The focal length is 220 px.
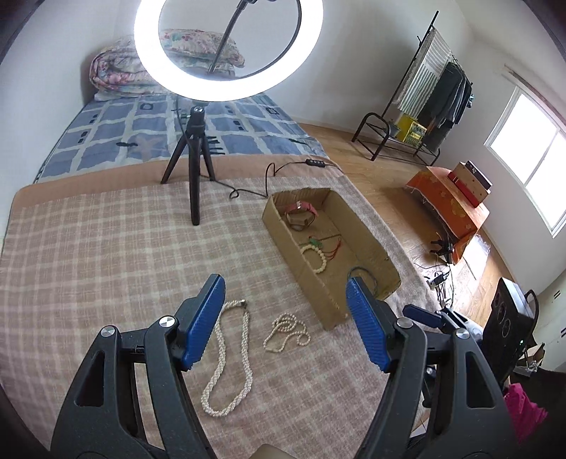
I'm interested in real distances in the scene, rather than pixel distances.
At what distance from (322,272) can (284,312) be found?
0.360 feet

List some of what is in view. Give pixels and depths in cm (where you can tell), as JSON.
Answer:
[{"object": "box", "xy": [294, 244], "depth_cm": 33.7}, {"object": "thick twisted pearl necklace", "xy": [226, 357]}, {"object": "thinner pearl strand", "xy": [287, 334]}]

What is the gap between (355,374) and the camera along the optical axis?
270 millimetres

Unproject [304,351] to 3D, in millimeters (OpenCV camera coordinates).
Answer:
(29, 189, 280)

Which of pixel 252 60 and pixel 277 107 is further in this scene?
pixel 252 60

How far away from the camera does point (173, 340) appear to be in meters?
0.067

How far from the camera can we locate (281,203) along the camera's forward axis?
0.431 metres

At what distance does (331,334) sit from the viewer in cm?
31.1

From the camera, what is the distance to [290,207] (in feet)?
1.343

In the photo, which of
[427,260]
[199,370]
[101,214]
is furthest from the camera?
[427,260]

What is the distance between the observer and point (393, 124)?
1.761 m

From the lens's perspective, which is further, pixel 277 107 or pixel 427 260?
pixel 427 260

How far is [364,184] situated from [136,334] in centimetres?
150.9

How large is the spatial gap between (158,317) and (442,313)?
379 millimetres

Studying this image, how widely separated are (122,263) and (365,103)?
2.320 m

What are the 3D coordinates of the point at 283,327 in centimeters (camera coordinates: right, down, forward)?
(-0.1, 15.4, 29.7)

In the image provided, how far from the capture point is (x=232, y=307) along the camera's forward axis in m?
0.295

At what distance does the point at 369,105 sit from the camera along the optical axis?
190.8 cm
